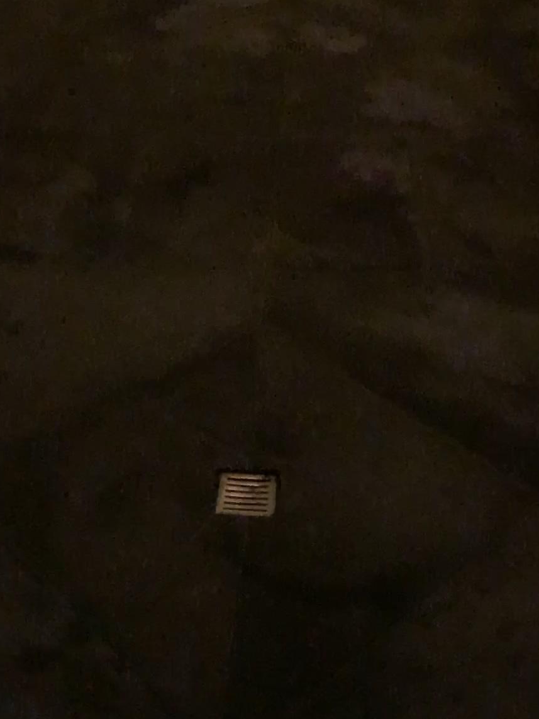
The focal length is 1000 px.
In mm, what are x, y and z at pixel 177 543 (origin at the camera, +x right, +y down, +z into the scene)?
(-209, 412, 2260)

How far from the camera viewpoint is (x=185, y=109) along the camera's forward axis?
13.8ft

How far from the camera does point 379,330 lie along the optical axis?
2.91 meters

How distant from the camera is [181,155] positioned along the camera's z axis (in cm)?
384

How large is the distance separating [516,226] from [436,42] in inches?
70.1

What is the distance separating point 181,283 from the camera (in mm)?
3120

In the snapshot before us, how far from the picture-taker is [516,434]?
2.53m

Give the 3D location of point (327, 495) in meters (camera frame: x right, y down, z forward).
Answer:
(0.14, 0.32, 2.38)

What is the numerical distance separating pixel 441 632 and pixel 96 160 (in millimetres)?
2415

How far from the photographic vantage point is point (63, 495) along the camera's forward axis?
238 cm

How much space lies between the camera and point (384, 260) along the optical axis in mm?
3221

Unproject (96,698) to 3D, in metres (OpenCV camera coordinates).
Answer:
(-0.33, 0.65, 1.94)

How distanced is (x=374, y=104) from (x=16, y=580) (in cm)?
274

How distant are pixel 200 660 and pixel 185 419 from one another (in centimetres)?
74

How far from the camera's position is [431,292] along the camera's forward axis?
10.0ft

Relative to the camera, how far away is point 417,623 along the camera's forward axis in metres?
2.08
